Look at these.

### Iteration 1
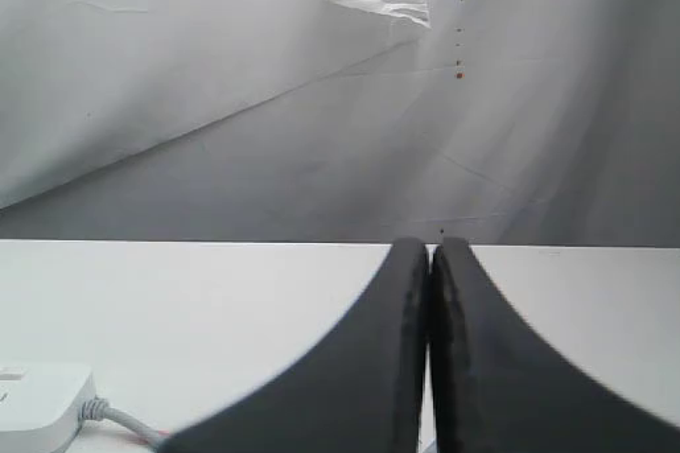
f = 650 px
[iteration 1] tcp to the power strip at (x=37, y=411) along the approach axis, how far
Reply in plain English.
Projected onto the approach axis, the distance from the fingertips to the power strip at (x=37, y=411) comes to 21.4 cm.

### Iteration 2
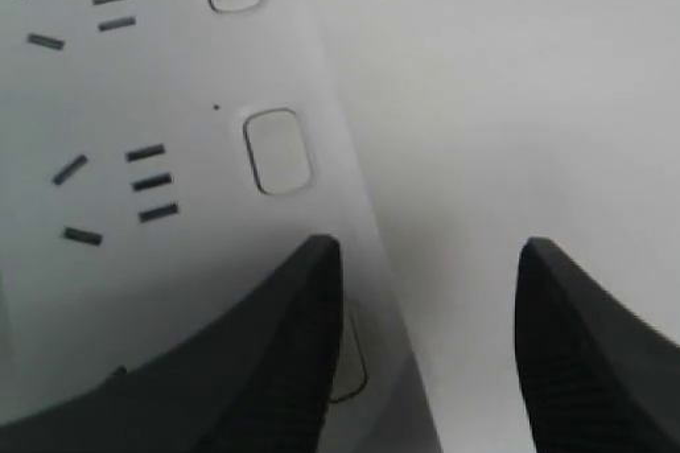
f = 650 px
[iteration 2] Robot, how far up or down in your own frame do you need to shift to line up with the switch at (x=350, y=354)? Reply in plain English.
Looking through the wrist camera, the vertical separation between the gripper's forward line and the switch at (x=350, y=354) is 1.3 cm down.
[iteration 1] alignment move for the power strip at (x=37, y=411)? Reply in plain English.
Before approaching the power strip at (x=37, y=411), the arm must first move 23.0 cm left and 21.9 cm down.
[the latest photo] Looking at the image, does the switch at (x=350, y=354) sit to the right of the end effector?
No
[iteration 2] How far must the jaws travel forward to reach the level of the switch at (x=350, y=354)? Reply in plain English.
In the gripper's forward direction, the gap from the tips to the switch at (x=350, y=354) measures 0.7 cm.
